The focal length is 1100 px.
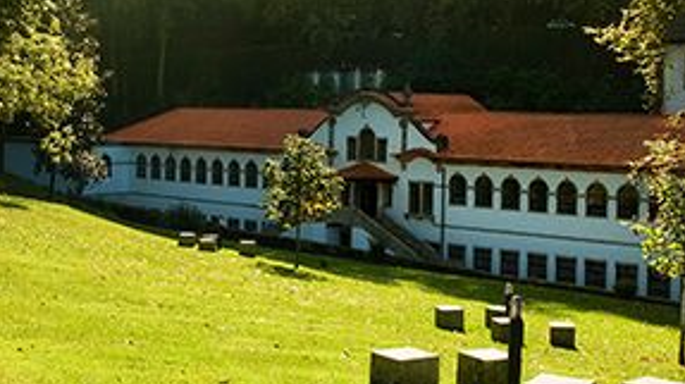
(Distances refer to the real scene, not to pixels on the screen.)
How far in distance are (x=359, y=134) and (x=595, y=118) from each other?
1157 cm

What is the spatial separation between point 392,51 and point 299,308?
48.2 m

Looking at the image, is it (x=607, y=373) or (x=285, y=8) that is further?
(x=285, y=8)

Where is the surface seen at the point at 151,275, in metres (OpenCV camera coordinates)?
(-4.66, 2.02, 27.39)

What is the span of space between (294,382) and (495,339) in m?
8.23

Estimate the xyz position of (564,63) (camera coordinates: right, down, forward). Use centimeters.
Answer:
(1351, -783, 6582)

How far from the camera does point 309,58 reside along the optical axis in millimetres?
75636

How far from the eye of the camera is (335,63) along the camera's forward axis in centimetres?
7357

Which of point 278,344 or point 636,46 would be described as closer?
point 278,344

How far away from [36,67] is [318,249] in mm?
14807

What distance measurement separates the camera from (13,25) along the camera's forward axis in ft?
153

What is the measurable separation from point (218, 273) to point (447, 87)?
128 feet

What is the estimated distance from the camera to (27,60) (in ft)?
156

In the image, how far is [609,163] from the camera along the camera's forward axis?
43.4 m

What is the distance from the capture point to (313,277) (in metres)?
33.5

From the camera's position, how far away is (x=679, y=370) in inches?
934

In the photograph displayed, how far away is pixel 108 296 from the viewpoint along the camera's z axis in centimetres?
2275

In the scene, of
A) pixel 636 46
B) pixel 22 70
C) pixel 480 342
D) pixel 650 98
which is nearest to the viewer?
pixel 480 342

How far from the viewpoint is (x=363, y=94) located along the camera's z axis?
52442mm

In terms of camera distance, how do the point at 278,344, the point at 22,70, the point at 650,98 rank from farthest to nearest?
the point at 650,98, the point at 22,70, the point at 278,344

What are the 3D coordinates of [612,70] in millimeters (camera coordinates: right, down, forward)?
(15871, -7149, 63553)

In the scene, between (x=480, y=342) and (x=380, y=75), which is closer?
(x=480, y=342)

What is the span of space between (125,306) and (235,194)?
37.1 meters
